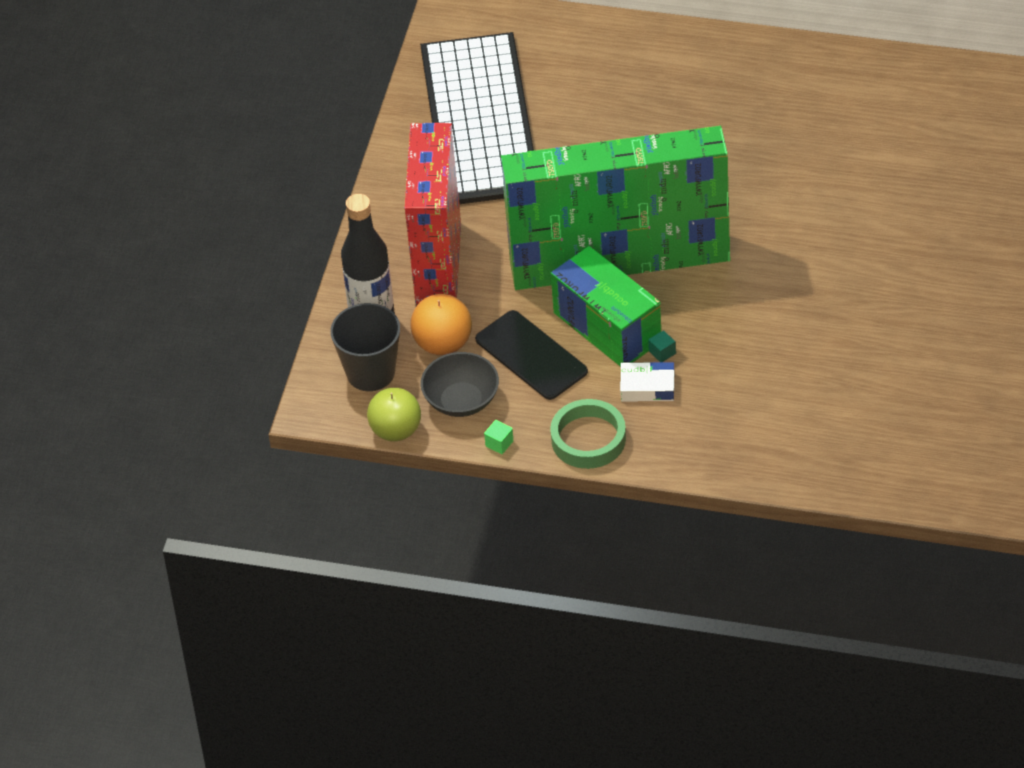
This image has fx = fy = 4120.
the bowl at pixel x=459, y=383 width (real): 0.10 m
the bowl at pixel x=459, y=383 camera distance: 5.30 m
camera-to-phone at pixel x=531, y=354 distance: 5.32 m
